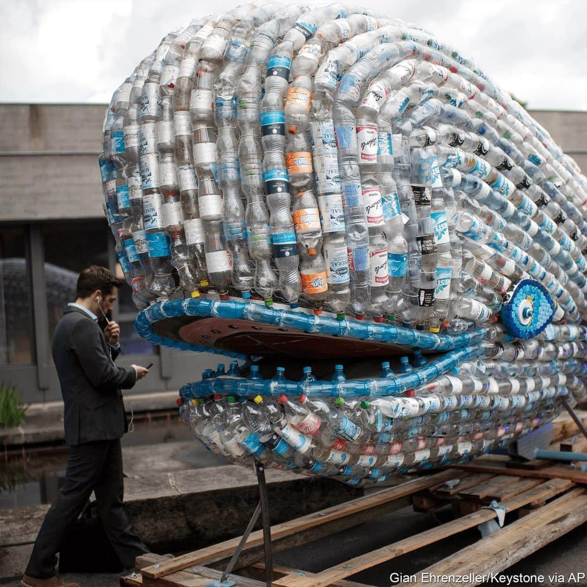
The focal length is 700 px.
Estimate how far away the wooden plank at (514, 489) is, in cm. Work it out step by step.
Edge pixels: (486, 500), (536, 479)
Real size: about 32.8 cm
Apparent size = sqrt((536 - 486)^2 + (500 - 479)^2) = 54 px
Distance from the camera = focal length * real size / apparent size = 700 * 32.8 / 54 = 425.2 cm
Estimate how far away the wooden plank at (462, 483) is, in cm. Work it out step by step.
Edge pixels: (435, 494), (485, 473)
Real size: about 34.6 cm
Apparent size = sqrt((485 - 435)^2 + (494 - 473)^2) = 54 px
Distance from the camera = focal length * real size / apparent size = 700 * 34.6 / 54 = 448.5 cm
